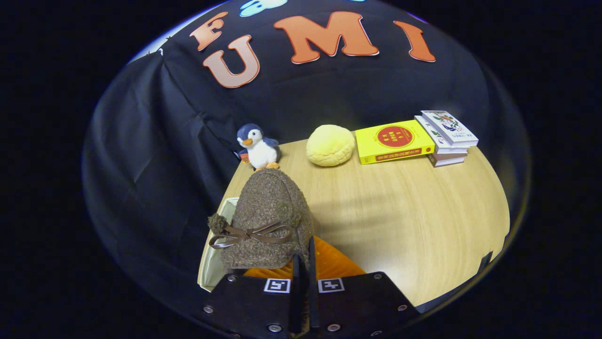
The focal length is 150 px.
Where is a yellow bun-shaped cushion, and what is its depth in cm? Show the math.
Pixel: (331, 141)
Opposite edges: (306, 145), (354, 145)
Size in the image = 354 - 306 = 48 px
Real size: about 15.5 cm
Depth = focal length * real size / size in the image = 150 * 15.5 / 48 = 48.4 cm
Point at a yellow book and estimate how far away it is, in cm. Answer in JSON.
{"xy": [396, 140], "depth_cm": 44.0}
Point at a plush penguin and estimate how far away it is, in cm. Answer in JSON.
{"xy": [260, 146], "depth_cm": 55.2}
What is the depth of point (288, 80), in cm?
54.4
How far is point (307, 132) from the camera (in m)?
0.768
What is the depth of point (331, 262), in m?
0.095
